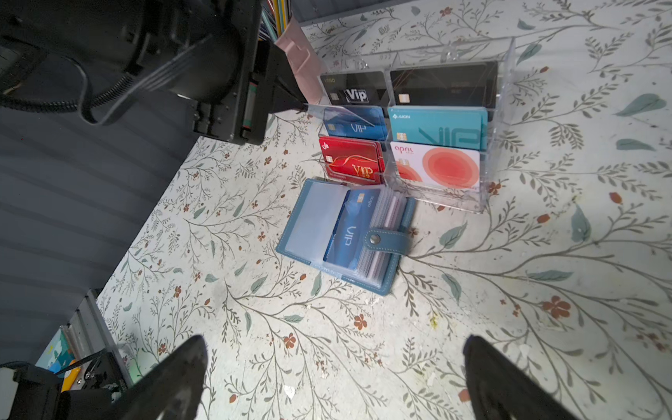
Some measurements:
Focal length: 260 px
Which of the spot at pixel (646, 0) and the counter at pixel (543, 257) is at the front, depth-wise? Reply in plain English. The counter at pixel (543, 257), by the look of it.
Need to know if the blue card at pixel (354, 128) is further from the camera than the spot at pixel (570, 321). Yes
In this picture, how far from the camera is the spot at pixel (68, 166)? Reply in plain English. Maybe 51cm.
